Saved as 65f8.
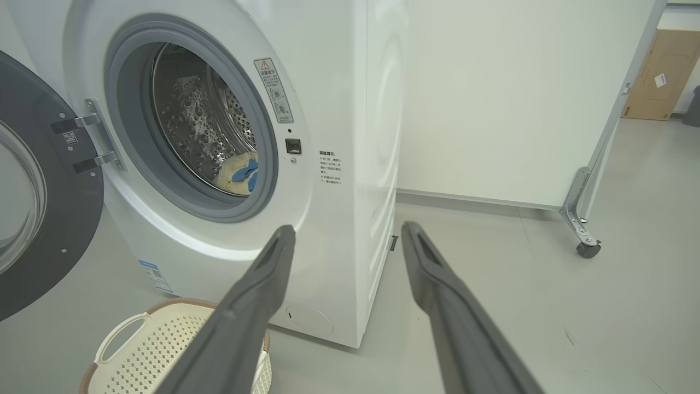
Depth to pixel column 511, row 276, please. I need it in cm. 78.0 cm
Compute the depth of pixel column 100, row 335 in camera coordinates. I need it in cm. 64.2 cm
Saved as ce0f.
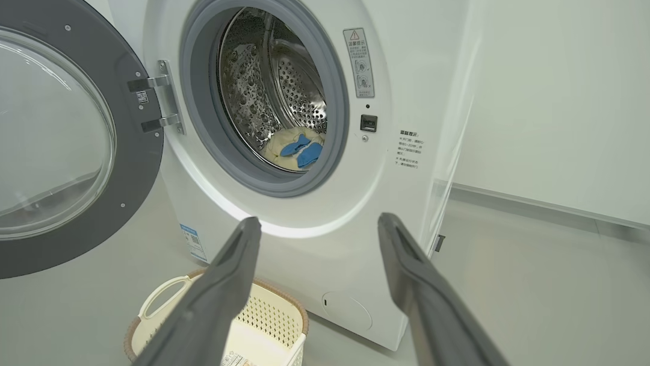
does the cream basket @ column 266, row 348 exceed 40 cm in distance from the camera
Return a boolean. true
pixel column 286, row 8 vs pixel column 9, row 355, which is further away pixel column 9, row 355
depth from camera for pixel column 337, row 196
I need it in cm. 47.6 cm
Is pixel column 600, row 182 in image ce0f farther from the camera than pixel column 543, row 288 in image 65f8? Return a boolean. true
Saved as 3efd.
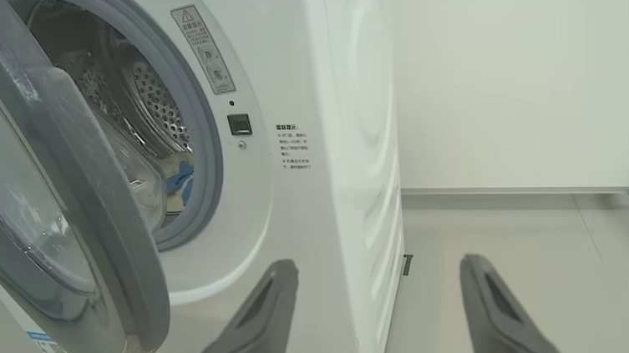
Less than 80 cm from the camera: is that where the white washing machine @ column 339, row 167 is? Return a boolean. true
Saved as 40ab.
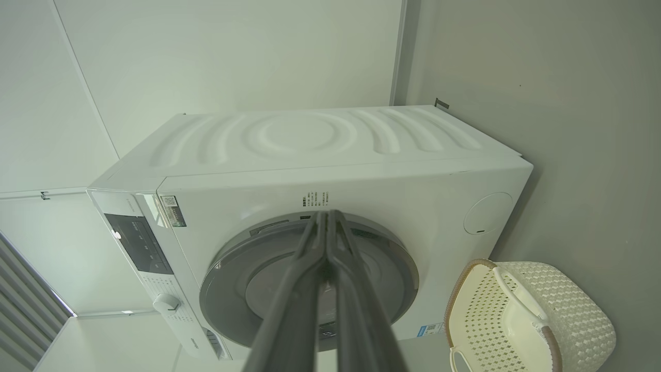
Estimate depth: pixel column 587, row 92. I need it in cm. 31.5 cm
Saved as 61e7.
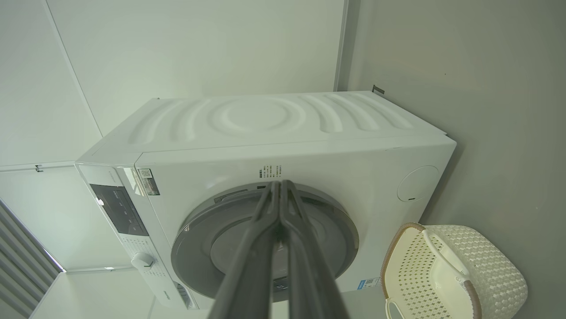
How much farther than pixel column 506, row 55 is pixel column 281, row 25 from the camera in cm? 44.5 cm
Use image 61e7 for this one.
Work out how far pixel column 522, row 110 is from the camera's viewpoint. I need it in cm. 29.2 cm
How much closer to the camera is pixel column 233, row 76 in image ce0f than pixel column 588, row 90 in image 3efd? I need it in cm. 22.5 cm
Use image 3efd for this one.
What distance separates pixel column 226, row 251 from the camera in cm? 53.0 cm
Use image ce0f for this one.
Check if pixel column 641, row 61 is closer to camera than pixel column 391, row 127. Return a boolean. false
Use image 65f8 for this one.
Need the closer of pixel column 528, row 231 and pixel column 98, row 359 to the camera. pixel column 98, row 359
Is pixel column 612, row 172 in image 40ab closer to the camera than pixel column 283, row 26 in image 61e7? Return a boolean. true
